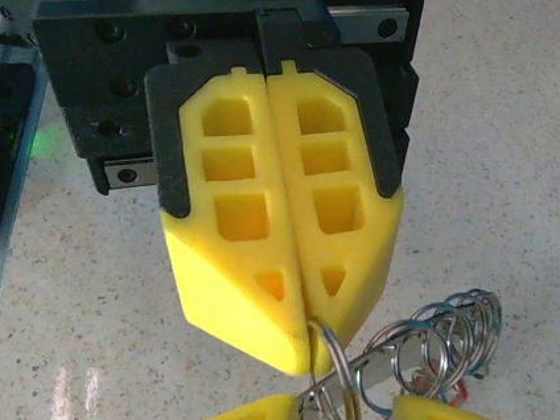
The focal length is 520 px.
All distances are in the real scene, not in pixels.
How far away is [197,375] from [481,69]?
0.411m

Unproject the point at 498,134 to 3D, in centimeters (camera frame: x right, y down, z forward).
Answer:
(20.2, -7.0, 46.1)

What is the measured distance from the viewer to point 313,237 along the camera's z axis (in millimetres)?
104

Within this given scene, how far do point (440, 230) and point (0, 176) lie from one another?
348 millimetres

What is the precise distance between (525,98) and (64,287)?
0.442m

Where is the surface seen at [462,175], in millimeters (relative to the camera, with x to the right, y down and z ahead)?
(157, -30, 431)

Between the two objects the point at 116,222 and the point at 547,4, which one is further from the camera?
the point at 547,4

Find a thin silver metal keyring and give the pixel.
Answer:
(325, 349)

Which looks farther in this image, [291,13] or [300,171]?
[291,13]

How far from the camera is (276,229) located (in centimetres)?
10.3

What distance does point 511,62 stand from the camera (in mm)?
529

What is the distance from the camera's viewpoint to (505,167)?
43.6 cm

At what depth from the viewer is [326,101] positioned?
0.389ft

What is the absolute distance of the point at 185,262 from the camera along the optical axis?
10.5cm

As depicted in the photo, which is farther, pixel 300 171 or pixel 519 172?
pixel 519 172

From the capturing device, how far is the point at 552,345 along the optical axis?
332mm

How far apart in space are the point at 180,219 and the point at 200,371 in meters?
0.252

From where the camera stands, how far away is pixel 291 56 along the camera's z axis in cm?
12.3
